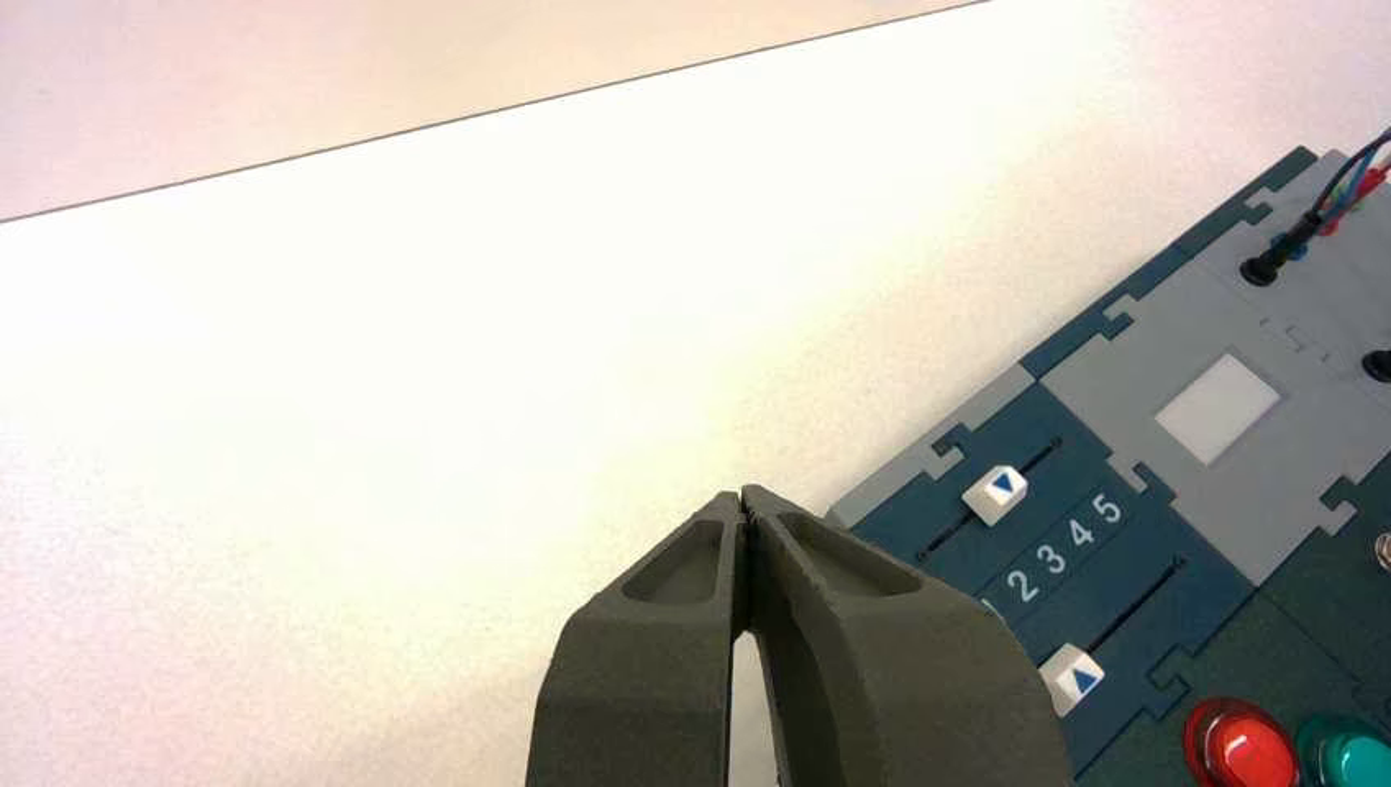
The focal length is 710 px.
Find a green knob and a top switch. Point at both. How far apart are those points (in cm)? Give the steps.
Green knob: pixel (1345, 750), depth ≈ 21.1 cm
Top switch: pixel (993, 495), depth ≈ 23.9 cm
Offset in the image plane ≈ 11.9 cm
Depth offset = 23.9 − 21.1 = 2.8 cm
Distance = √(offset in the image plane² + depth offset²) = √(11.9² + 2.8²) = 12.2 cm
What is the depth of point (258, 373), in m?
0.371
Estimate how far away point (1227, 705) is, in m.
0.222
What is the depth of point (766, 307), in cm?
39.1
